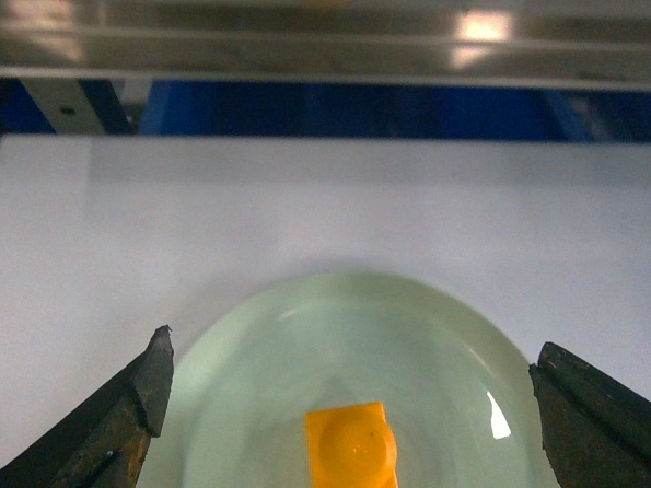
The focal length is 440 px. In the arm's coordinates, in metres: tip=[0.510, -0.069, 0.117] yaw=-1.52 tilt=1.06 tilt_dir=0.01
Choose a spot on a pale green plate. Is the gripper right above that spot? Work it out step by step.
Pale green plate: at (279, 311)
Going straight down, the gripper lands at: (328, 417)
Gap right in the image ≈ -0.018 m
Gap up in the image ≈ 0.059 m
Image right, in the arm's axes = (cos(yaw), sin(yaw)) = (cos(-1.52), sin(-1.52)) = (0.051, -0.999)
Image up, in the arm's axes = (-sin(yaw), cos(yaw)) = (0.999, 0.051)
Move = gap right × image right + gap up × image up = -0.018 × (0.051, -0.999) + 0.059 × (0.999, 0.051) = (0.058, 0.021) m
Goal = tip + move = (0.510, -0.069) + (0.058, 0.021) = (0.568, -0.048) m
Length of the move = √(0.058² + 0.021²) = 0.062 m
Lined up (within 0.02 m)? 0.062 ≥ 0.02, so no
